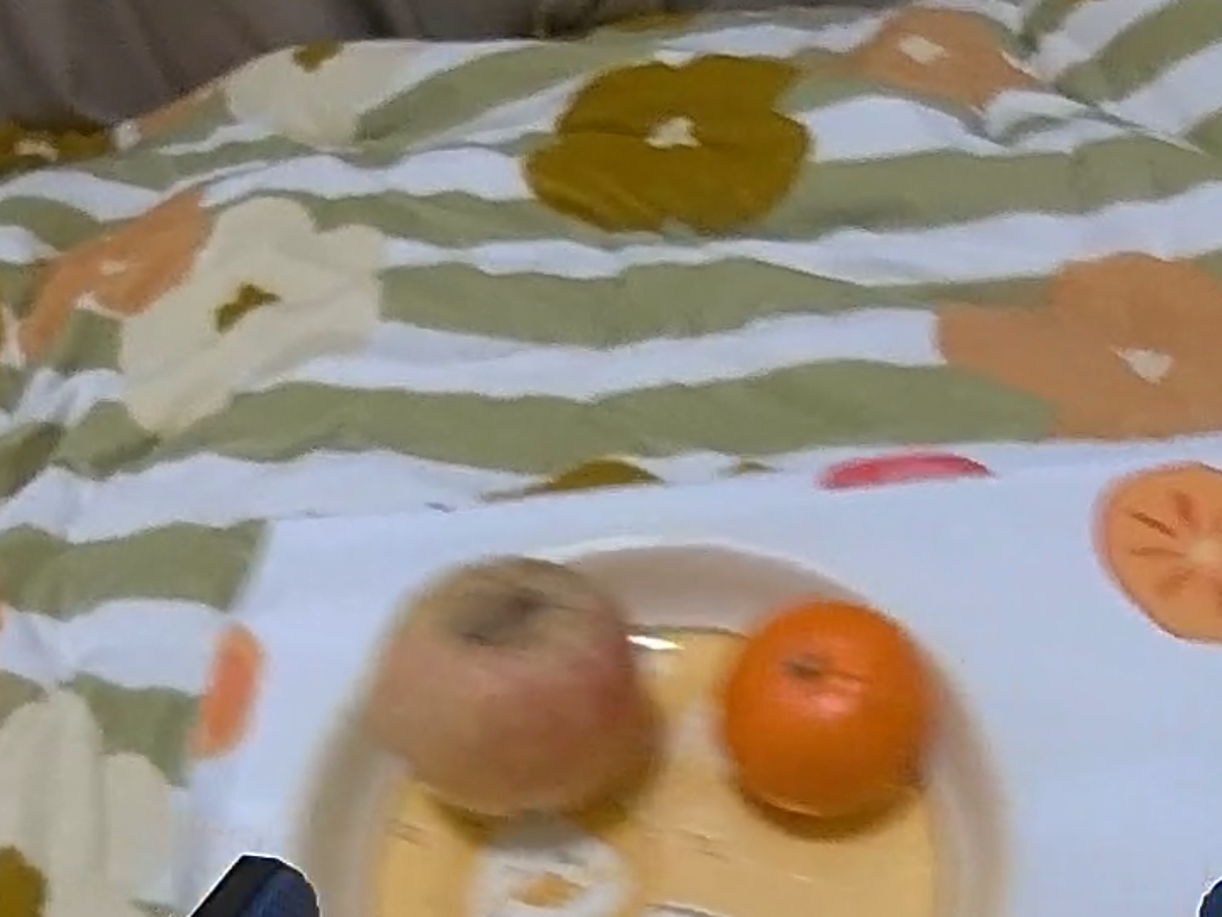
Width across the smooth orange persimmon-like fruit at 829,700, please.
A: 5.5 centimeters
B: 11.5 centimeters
A
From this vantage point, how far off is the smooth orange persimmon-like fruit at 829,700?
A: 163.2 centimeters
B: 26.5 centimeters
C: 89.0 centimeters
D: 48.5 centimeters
B
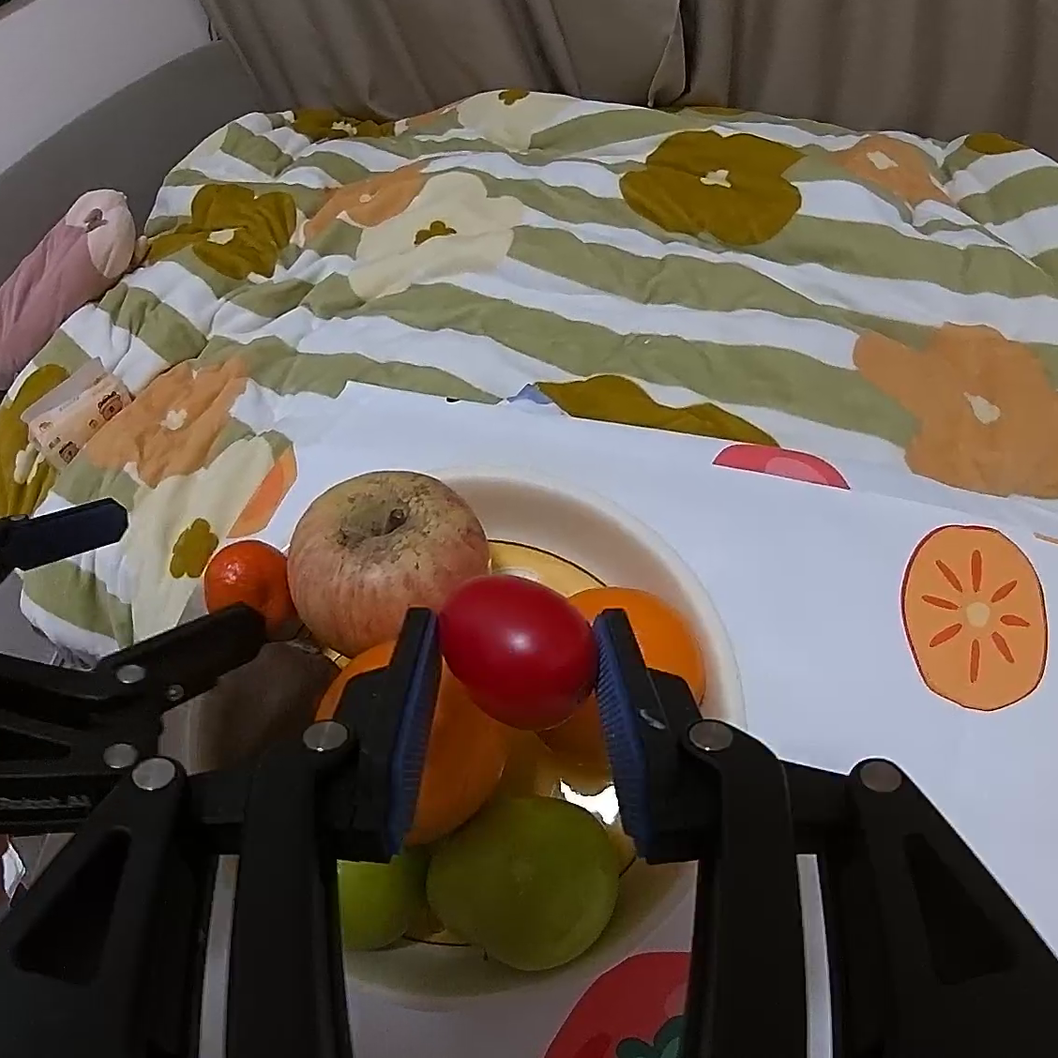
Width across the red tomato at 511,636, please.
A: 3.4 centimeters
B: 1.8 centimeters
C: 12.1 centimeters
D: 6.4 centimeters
A
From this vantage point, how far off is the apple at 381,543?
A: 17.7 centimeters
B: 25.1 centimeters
A
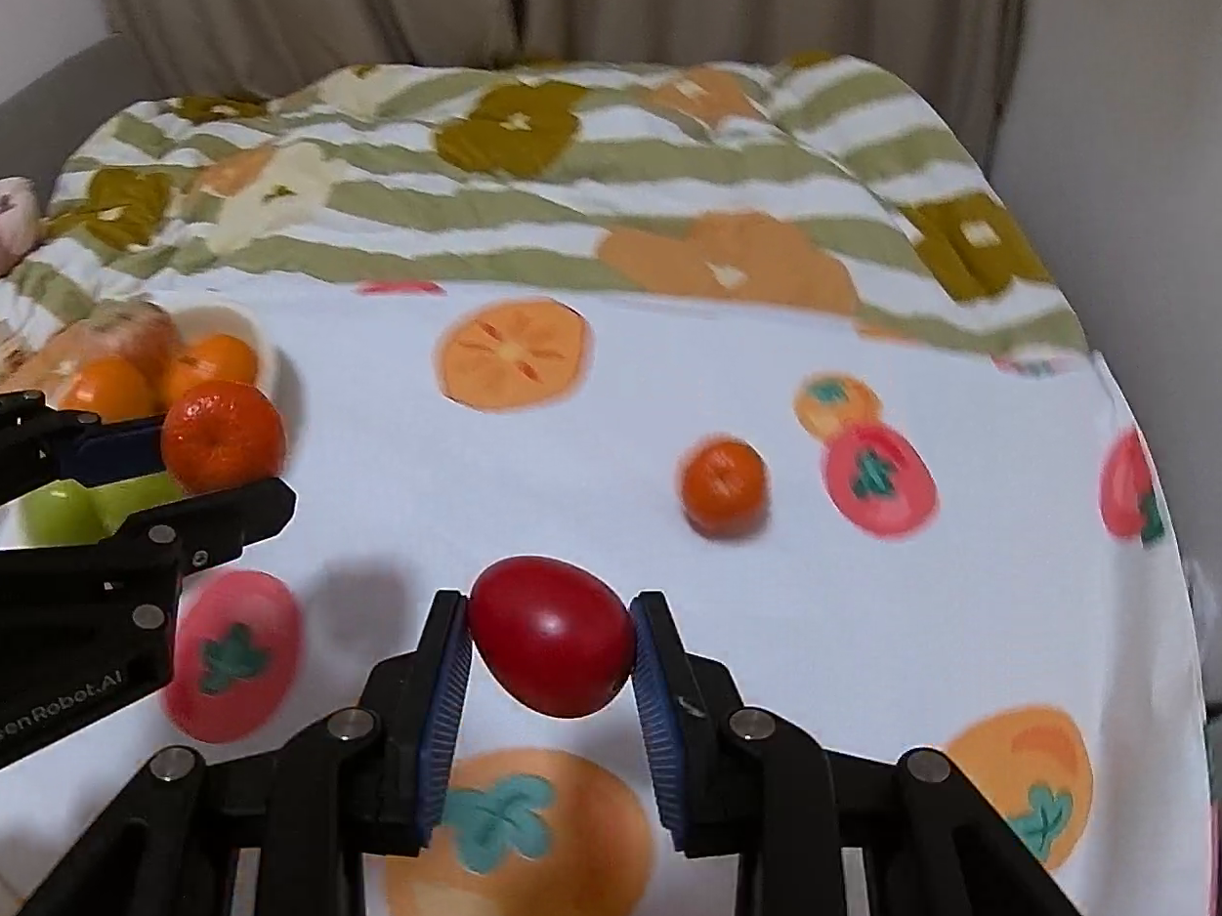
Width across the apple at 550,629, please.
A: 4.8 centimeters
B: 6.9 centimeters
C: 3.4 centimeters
C
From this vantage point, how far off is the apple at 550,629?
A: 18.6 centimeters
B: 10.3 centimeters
B
